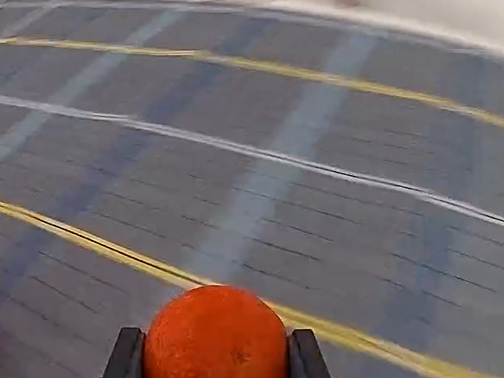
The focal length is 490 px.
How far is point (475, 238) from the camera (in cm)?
24.3
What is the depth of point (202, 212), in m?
0.279
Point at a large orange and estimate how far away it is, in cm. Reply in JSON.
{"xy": [217, 375], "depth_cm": 10.1}
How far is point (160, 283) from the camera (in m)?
0.246
